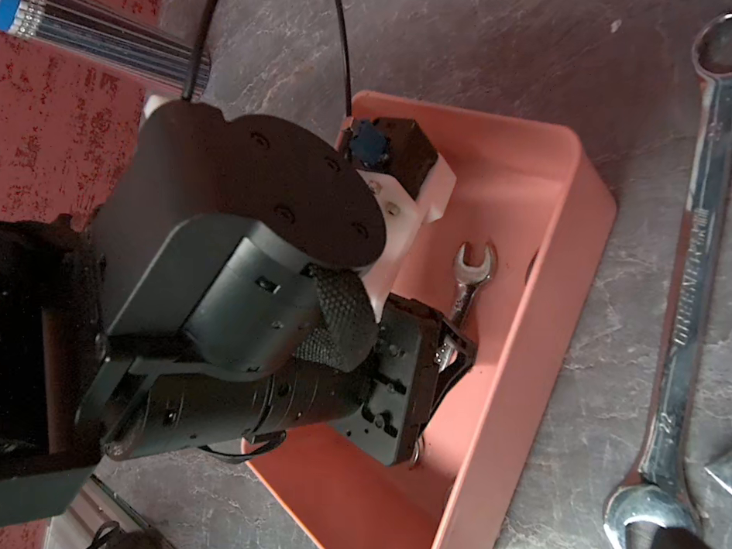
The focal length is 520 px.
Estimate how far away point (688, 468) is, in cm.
25.3
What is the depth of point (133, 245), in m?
0.145
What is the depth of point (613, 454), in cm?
27.5
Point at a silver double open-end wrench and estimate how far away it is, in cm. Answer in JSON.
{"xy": [651, 499], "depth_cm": 25.4}
